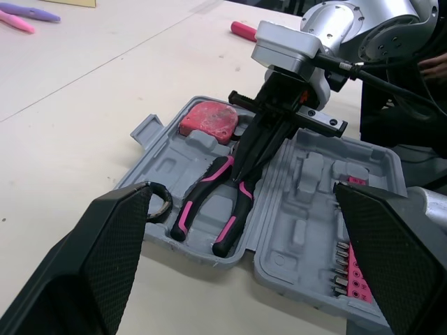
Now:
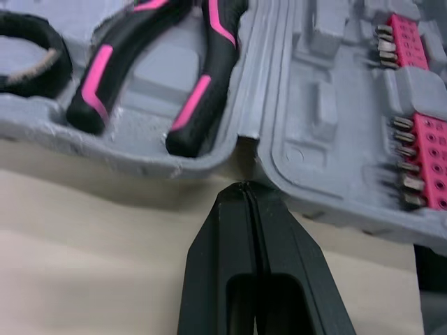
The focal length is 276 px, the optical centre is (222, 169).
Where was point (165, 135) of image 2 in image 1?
[212, 244]
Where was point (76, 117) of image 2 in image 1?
[174, 234]
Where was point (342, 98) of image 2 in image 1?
[311, 228]
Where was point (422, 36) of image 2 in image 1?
hidden
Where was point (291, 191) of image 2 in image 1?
[267, 278]
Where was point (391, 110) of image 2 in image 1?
[337, 237]
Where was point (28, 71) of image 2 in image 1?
[158, 212]
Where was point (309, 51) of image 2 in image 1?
[296, 199]
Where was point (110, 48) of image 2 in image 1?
[191, 202]
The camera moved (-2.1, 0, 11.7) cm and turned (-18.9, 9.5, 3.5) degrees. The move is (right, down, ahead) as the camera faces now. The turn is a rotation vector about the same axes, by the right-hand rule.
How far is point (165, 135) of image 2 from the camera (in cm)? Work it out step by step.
Same point in image 1: (212, 244)
Lens distortion: small
Corrected for the turn = (212, 244) rotated by (18.9, -9.5, -3.5) degrees = (168, 153)
Shift in y = 153 - 135 = 18 px
Pixels from centre = 153 - 169 = -16 px
Depth = (focal length · move down - pixels from centre · move ahead) / shift = (276 · 0 - (-16) · 11.7) / 18 = (0 - (-187.2)) / 18 = 187.2 / 18 = 10.4 cm
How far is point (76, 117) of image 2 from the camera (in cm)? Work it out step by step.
Same point in image 1: (174, 234)
Lens distortion: small
Corrected for the turn = (174, 234) rotated by (18.9, -9.5, -3.5) degrees = (128, 147)
Shift in x = 128 - 76 = 52 px
Pixels from centre = 128 - 222 = -94 px
Depth = (focal length · move right - pixels from centre · move ahead) / shift = (276 · (-2.1) - (-94) · 11.7) / 52 = (-579.6 - (-1099.8)) / 52 = 520.2 / 52 = 10.0 cm
